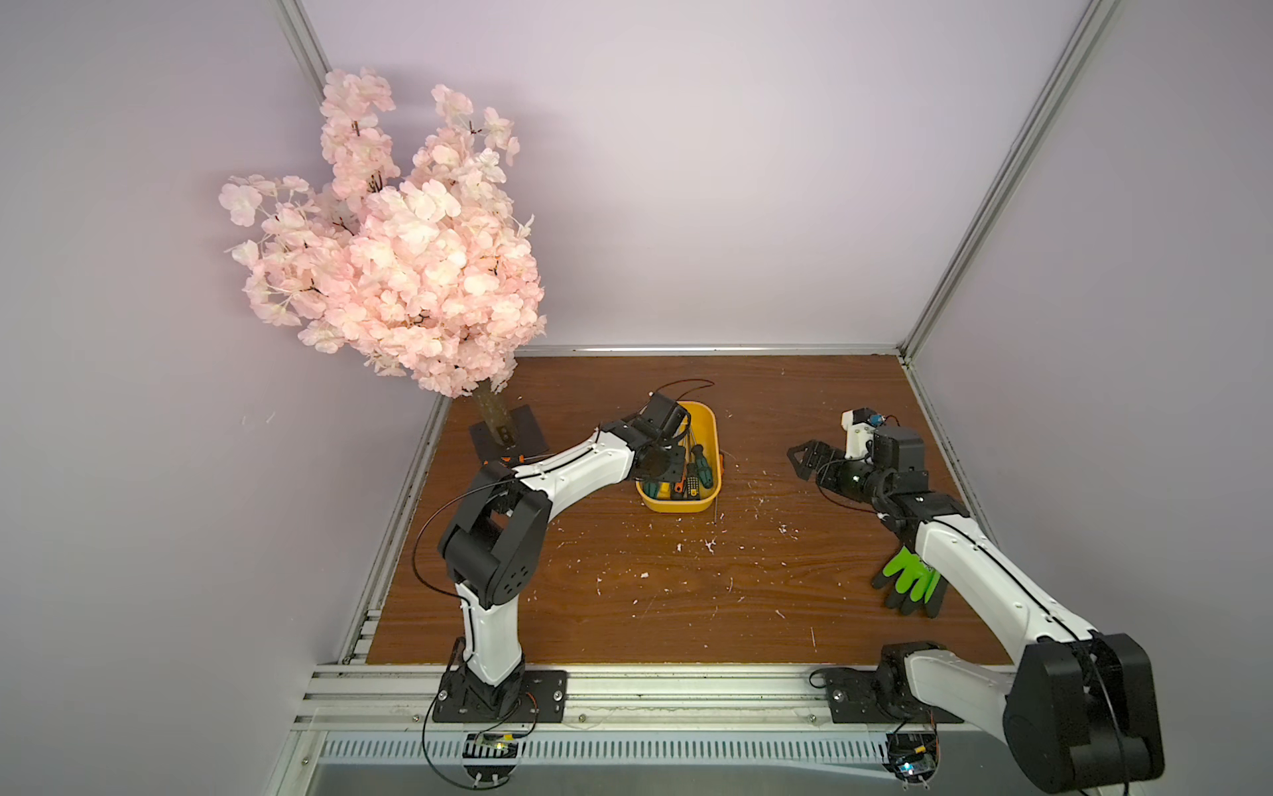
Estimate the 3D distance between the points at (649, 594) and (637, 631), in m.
0.063
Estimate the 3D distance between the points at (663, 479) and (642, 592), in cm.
20.7
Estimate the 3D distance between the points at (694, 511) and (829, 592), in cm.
27.9
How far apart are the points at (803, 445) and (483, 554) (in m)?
0.528
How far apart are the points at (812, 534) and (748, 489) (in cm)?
14.6
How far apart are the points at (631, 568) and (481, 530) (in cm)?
42.6
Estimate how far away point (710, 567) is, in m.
0.882
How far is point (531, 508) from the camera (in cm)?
49.2
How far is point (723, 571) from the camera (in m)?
0.874
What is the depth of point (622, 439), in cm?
66.8
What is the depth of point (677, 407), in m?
0.761
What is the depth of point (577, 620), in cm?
82.6
